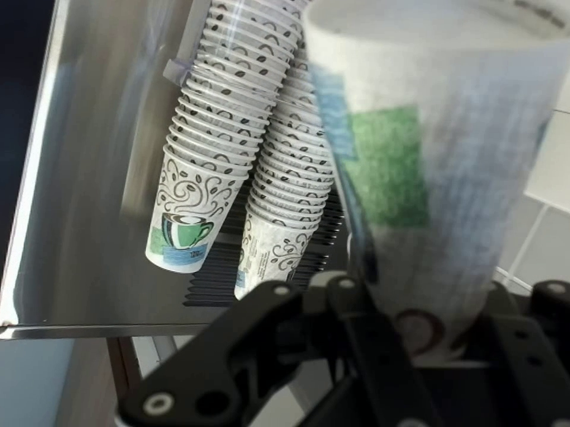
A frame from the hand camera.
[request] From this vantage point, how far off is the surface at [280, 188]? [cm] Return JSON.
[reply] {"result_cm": 46.5}
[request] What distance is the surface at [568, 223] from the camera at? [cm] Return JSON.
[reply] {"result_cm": 48.4}
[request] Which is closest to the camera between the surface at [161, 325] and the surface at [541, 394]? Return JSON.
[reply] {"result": "surface at [541, 394]"}
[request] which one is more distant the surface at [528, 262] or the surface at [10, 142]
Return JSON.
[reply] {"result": "surface at [528, 262]"}
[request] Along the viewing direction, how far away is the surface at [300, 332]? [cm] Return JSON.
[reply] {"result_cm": 11.9}
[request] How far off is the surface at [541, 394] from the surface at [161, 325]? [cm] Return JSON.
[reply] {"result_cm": 56.8}
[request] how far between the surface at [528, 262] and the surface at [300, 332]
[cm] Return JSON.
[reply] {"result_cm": 49.5}
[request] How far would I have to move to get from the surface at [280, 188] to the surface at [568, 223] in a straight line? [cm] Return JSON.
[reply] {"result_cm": 33.1}
